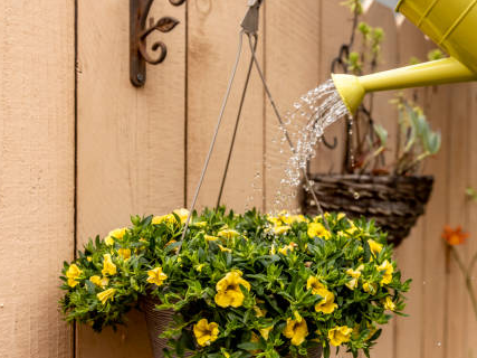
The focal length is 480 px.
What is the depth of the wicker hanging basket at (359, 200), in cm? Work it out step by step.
Edges: (301, 201), (428, 203)
Real size ≈ 25.9 cm
Size in pixels = √((428 − 301)² + (203 − 201)²) = 127 px
Depth = focal length × real size ÷ size in pixels = 480 × 25.9 ÷ 127 = 97.9 cm
